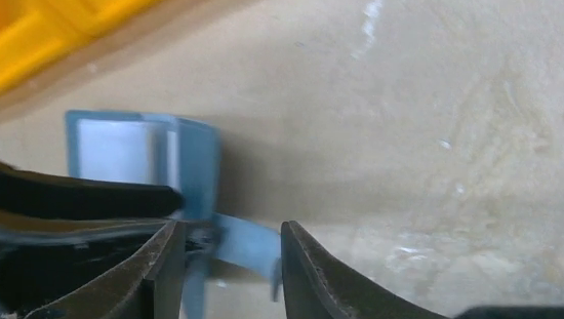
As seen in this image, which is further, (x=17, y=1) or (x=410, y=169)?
(x=17, y=1)

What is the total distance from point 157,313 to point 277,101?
0.491 ft

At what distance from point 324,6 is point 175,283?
146 millimetres

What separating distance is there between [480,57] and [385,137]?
0.156 feet

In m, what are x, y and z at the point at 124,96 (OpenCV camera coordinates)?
(-0.100, -0.040, 0.277)

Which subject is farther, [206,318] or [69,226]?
[206,318]

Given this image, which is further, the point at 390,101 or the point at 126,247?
the point at 390,101

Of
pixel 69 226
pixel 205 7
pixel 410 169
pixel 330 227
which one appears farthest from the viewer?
pixel 205 7

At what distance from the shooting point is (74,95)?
30.1 cm

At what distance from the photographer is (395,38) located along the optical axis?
0.196 metres

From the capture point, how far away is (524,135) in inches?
6.96

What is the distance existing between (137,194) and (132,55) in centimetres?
10.5

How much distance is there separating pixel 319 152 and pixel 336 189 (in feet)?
0.064

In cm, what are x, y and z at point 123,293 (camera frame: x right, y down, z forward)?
(-3.0, 2.5, 8.1)

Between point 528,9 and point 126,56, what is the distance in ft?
0.692

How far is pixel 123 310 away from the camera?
2.82 inches

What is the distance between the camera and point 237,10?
0.231 m

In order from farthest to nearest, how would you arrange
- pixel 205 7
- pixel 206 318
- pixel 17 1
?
pixel 17 1, pixel 206 318, pixel 205 7

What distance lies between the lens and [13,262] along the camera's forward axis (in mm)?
143

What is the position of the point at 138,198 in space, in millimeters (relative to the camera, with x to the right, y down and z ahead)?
(-69, 19, 208)

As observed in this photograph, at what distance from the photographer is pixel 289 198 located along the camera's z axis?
0.746ft

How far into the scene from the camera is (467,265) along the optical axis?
190mm

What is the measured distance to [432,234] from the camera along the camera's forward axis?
0.196 metres
